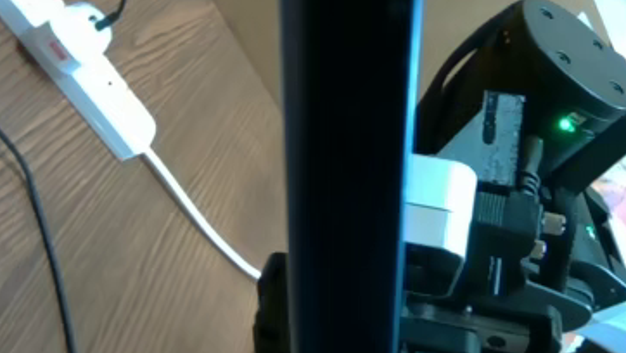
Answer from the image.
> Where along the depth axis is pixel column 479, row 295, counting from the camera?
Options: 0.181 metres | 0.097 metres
0.181 metres
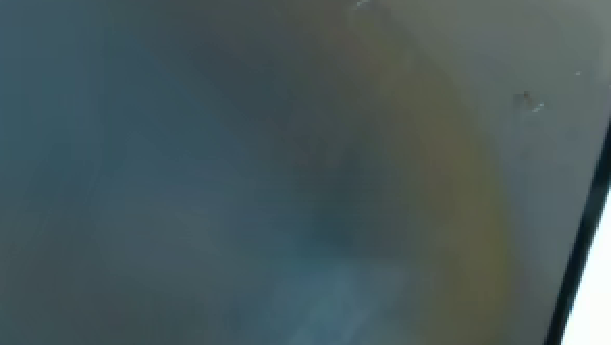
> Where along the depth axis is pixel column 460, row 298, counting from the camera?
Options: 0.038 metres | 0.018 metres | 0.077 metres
0.077 metres
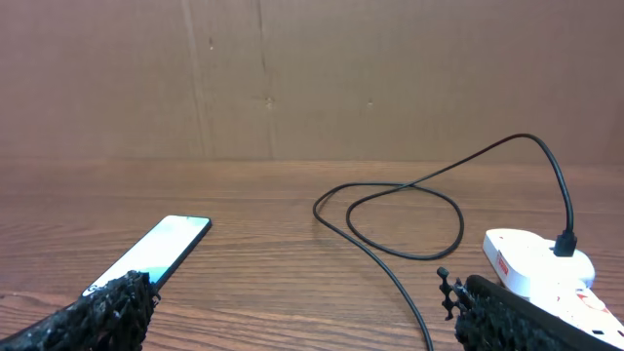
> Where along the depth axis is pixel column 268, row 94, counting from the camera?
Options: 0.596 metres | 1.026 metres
0.596 metres
